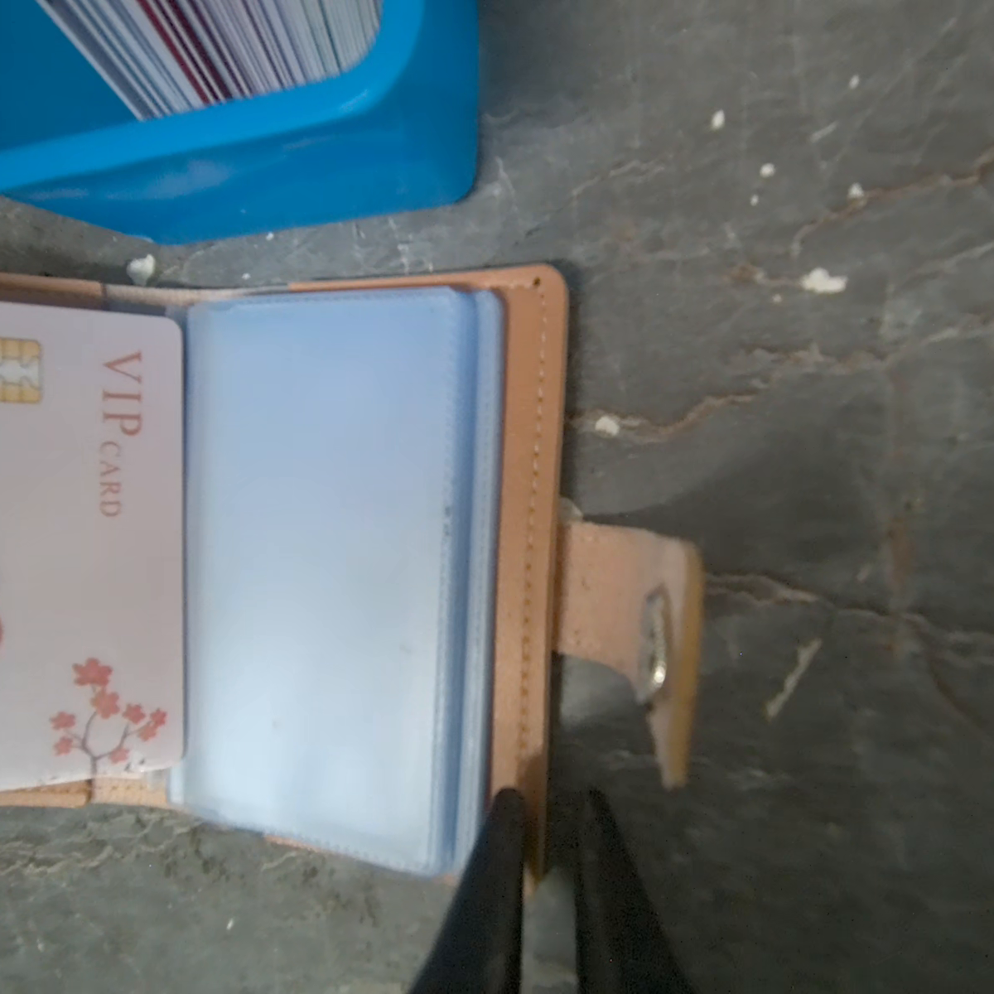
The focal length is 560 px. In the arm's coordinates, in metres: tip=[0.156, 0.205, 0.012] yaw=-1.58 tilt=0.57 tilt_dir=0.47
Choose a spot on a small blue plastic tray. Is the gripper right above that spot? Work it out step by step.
Small blue plastic tray: pixel (7, 118)
Going straight down, the gripper lands at: (566, 803)
Offset right in the image ≈ -0.093 m
Offset up in the image ≈ 0.113 m
Image right, in the arm's axes = (cos(yaw), sin(yaw)) = (cos(-1.58), sin(-1.58)) = (-0.009, -1.000)
Image up, in the arm's axes = (-sin(yaw), cos(yaw)) = (1.000, -0.009)
Move = offset right × image right + offset up × image up = -0.093 × (-0.009, -1.000) + 0.113 × (1.000, -0.009) = (0.114, 0.092) m
Target = tip + move = (0.156, 0.205) + (0.114, 0.092) = (0.270, 0.297) m
Length of the move = √(0.114² + 0.092²) = 0.146 m
Lined up (within 0.02 m)? 0.146 ≥ 0.02, so no
